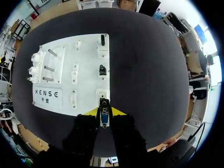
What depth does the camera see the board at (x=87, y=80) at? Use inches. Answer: 7.5 in.
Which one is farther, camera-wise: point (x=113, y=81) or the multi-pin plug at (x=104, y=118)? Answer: Point (x=113, y=81).
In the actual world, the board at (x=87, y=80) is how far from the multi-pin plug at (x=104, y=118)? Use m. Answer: 0.119 m.
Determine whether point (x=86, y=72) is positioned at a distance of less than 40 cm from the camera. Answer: Yes.
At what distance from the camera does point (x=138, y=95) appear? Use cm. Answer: 20.2 cm.
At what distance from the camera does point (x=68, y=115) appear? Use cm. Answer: 18.3 cm.
